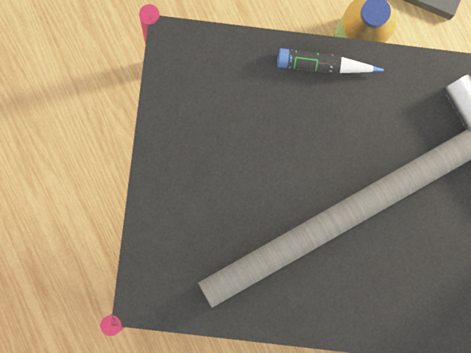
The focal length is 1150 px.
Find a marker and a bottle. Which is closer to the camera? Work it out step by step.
Marker: at (321, 62), depth ≈ 103.2 cm
Bottle: at (367, 20), depth ≈ 117.9 cm
Comparison: 103.2 < 117.9
Answer: marker
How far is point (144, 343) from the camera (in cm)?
128.1
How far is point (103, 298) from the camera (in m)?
1.284
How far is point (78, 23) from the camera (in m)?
1.309
